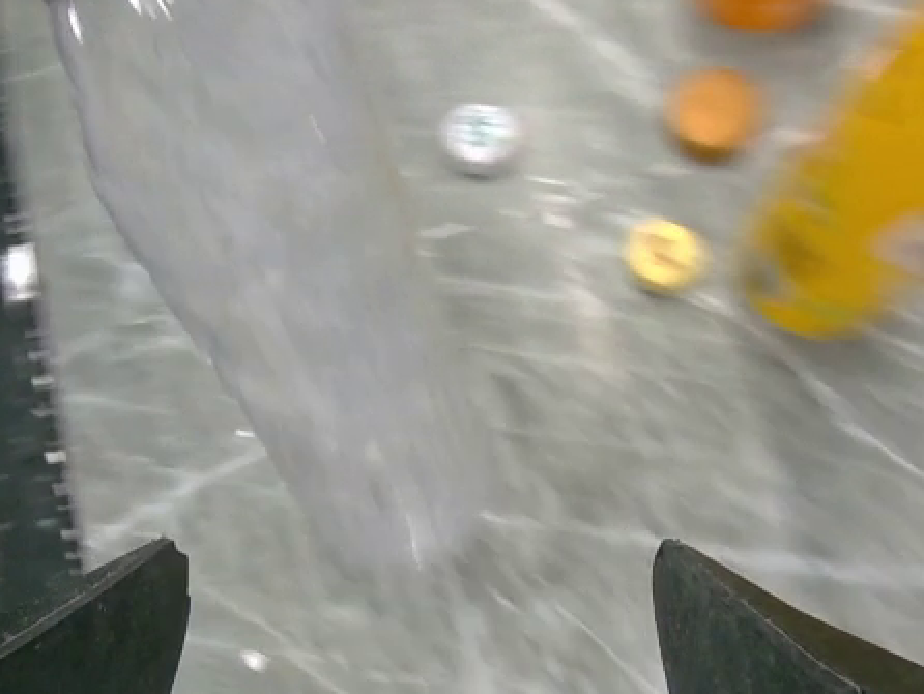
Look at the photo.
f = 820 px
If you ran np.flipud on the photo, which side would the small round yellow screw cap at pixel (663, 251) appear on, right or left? Right.
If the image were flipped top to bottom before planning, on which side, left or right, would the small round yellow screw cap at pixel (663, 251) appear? Right.
